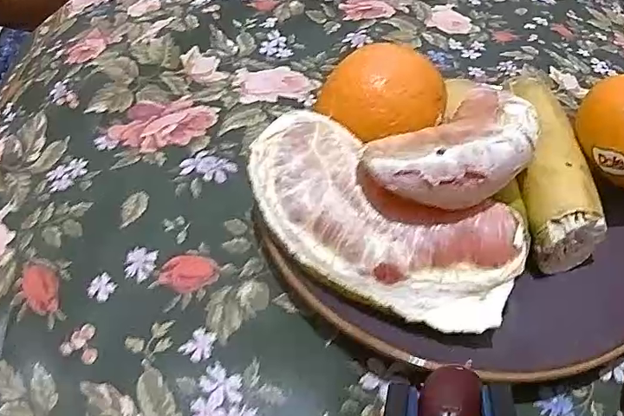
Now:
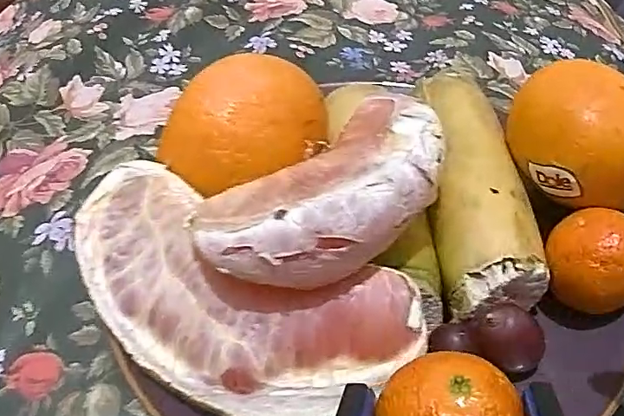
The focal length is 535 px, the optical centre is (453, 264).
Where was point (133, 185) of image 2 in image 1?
[303, 127]
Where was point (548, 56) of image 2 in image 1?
[597, 75]
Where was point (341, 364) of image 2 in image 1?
[464, 267]
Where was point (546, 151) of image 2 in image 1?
[607, 138]
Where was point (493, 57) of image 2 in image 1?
[554, 71]
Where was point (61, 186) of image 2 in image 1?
[196, 133]
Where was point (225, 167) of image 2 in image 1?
[379, 122]
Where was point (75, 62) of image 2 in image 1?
[194, 35]
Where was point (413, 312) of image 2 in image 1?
[518, 235]
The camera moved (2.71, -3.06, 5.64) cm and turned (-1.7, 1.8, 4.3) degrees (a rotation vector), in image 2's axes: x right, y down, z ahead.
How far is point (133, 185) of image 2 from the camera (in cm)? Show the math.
Same point in image 1: (303, 127)
Lens distortion: too large to triangulate
Depth by eye ≈ 13.8 cm
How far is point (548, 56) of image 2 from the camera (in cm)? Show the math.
Same point in image 1: (597, 75)
Lens distortion: too large to triangulate
Depth by eye ≈ 34.2 cm
